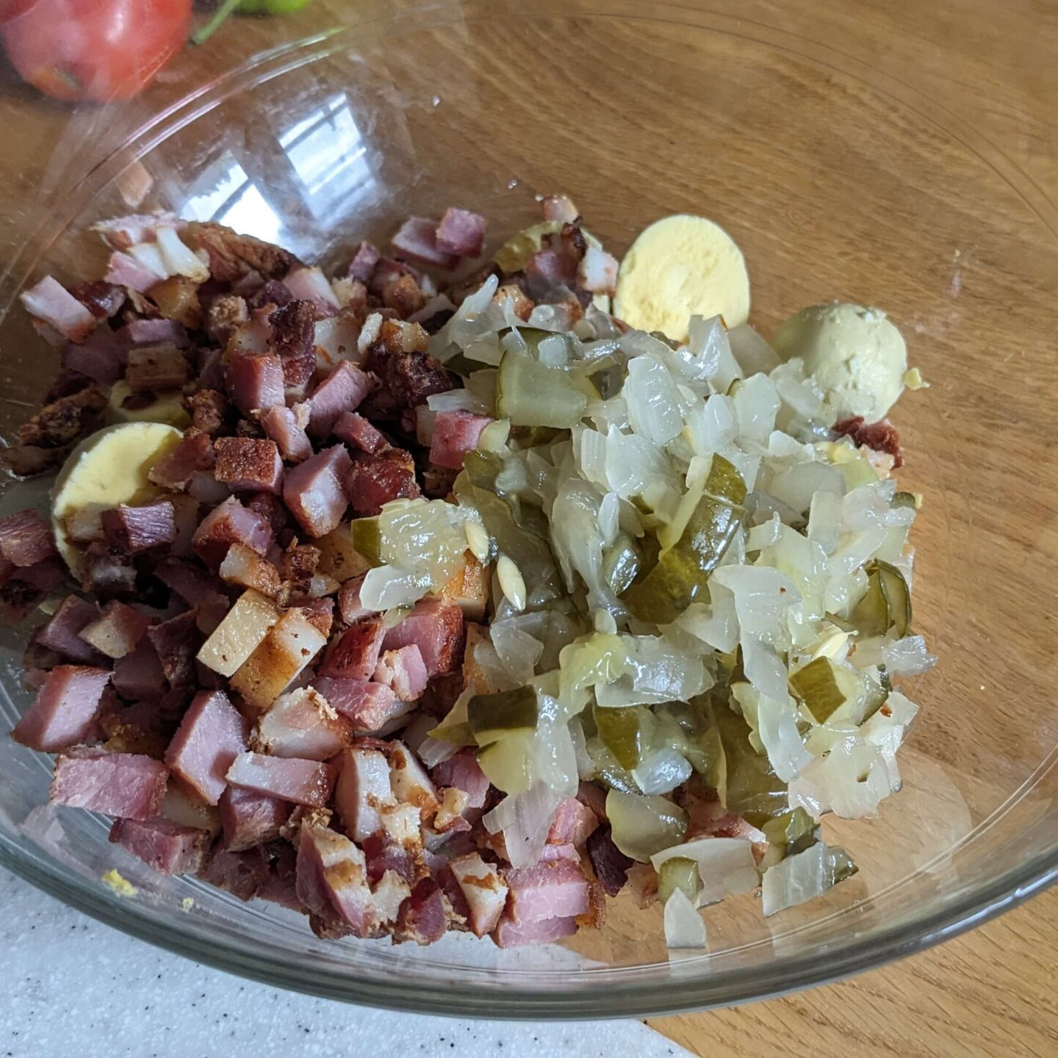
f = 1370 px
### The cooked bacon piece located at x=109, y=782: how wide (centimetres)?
Around 0.9 centimetres, I'd say.

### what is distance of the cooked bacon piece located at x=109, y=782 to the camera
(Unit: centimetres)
Maybe 19.8 centimetres.

